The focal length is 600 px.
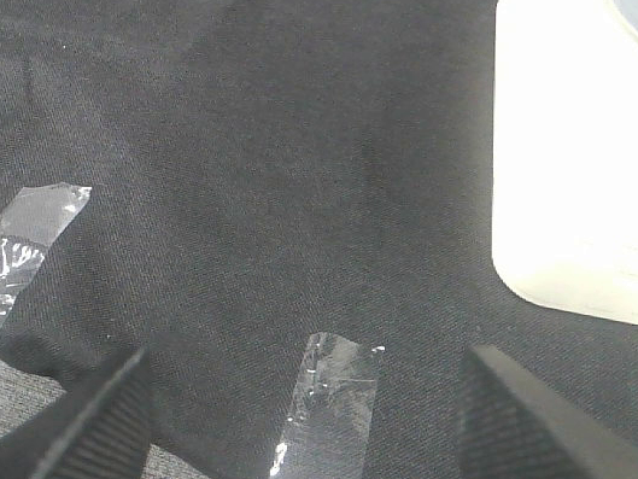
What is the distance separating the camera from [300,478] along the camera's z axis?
1.013ft

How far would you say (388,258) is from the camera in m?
0.38

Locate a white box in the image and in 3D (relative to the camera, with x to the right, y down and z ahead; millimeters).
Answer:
(595, 145), at (116, -40, 259)

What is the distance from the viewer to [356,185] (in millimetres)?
410

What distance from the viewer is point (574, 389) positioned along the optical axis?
1.136ft

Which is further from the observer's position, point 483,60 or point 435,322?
point 483,60

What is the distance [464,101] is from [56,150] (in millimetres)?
296

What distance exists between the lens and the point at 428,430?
32.6cm

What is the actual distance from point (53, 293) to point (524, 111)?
28.9 centimetres

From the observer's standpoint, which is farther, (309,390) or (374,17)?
(374,17)

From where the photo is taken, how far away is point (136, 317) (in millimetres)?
343

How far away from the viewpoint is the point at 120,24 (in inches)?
18.67

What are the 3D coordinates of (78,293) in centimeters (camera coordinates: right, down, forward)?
(-13.8, 3.1, 34.7)

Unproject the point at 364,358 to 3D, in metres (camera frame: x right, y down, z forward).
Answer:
(0.026, 0.068, 0.344)

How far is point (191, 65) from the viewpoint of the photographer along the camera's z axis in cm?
45.7

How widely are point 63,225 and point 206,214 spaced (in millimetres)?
87

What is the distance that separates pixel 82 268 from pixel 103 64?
0.18m

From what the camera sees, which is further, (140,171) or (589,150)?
(140,171)
